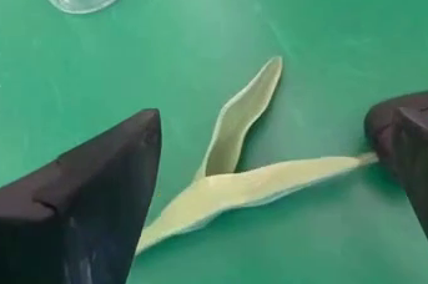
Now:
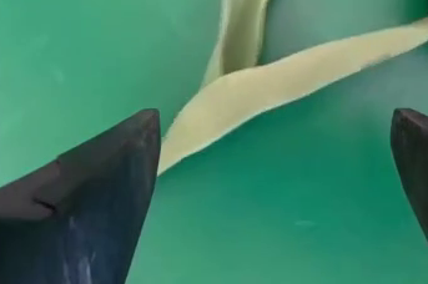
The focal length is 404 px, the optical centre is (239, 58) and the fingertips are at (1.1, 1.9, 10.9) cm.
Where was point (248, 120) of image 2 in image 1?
[224, 211]
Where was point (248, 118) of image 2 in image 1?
[224, 210]
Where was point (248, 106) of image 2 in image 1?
[224, 200]
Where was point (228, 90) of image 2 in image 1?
[209, 187]
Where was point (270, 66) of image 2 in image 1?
[243, 174]
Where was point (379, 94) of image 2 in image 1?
[329, 211]
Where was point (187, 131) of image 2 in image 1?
[176, 213]
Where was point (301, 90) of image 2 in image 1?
[261, 192]
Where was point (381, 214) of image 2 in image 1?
out of view
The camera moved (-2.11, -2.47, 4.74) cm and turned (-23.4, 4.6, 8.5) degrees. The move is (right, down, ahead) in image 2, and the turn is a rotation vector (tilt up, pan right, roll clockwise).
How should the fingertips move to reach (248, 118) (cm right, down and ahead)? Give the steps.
Match in image 1: (224, 210)
Lens distortion: small
Without the rotation = (224, 210) rotated by (23.4, -4.6, -8.5) degrees = (202, 42)
Disparity in y = 42 − 118 = -76 px
Pixels from centre = 42 − 58 = -16 px
Depth = (focal length × move down − pixels from centre × move ahead) ÷ disparity = (404 × (-2.47) − (-16) × 4.74) ÷ (-76) = (-997.88 − (-75.84)) ÷ (-76) = -922.04 ÷ (-76) = 12.1 cm
Right of the camera = (x − centre x) × depth ÷ focal length = (248 − 239) × 12.1 ÷ 404 = 0.3 cm
Down from the camera = (y − centre y) × depth ÷ focal length = (118 − 58) × 12.1 ÷ 404 = 1.8 cm
Offset = (right, down, depth) − fingertips = (0.3, 1.8, 12.1) − (1.1, 1.9, 10.9) = (-0.8, -0.1, 1.2) cm
If I closed now, would that point be between the fingertips? maybe
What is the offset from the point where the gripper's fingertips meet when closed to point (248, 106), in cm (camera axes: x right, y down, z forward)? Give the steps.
Match in image 1: (224, 200)
Lens distortion: small
Without the rotation = (224, 200) rotated by (23.4, -4.6, -8.5) degrees = (201, 33)
Disparity in y = 33 − 106 = -73 px
Pixels from centre = 33 − 58 = -25 px
Depth = (focal length × move down − pixels from centre × move ahead) ÷ disparity = (404 × (-2.47) − (-25) × 4.74) ÷ (-73) = (-997.88 − (-118.5)) ÷ (-73) = -879.38 ÷ (-73) = 12.0 cm
Right of the camera = (x − centre x) × depth ÷ focal length = (248 − 239) × 12.0 ÷ 404 = 0.3 cm
Down from the camera = (y − centre y) × depth ÷ focal length = (106 − 58) × 12.0 ÷ 404 = 1.4 cm
Offset = (right, down, depth) − fingertips = (0.3, 1.4, 12.0) − (1.1, 1.9, 10.9) = (-0.8, -0.5, 1.1) cm
If I closed now, would that point be between the fingertips? maybe
